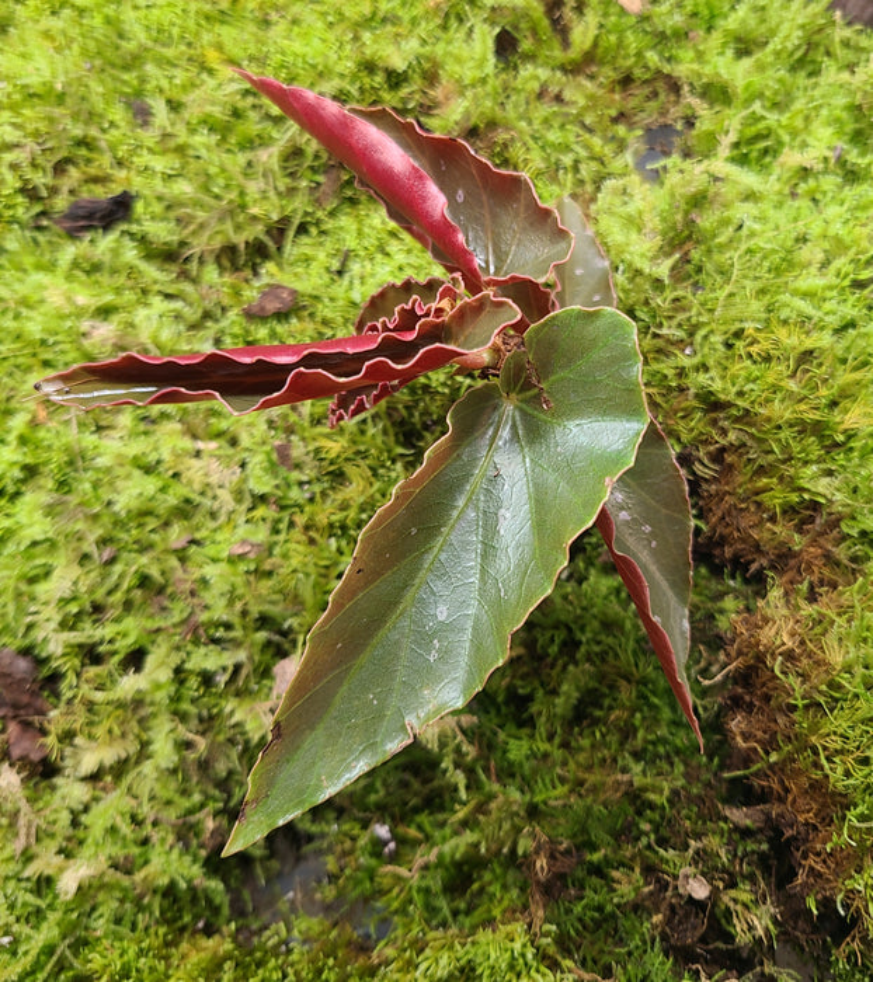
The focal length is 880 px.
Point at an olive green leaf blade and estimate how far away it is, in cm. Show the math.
Pixel: (454, 561)
Edges: (243, 848), (630, 321)
Size in the image = sqrt((630 - 243)^2 + (848 - 321)^2) = 654 px
True size ≈ 11.1 cm
Depth = focal length * true size / size in the image = 880 * 11.1 / 654 = 14.9 cm
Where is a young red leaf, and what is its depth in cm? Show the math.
Pixel: (289, 365)
Edges: (45, 394), (517, 319)
Size in the image = sqrt((517 - 45)^2 + (394 - 319)^2) = 478 px
True size ≈ 7.8 cm
Depth = focal length * true size / size in the image = 880 * 7.8 / 478 = 14.4 cm
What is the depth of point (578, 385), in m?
0.15
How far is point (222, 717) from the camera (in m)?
0.20
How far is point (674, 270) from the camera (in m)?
0.22
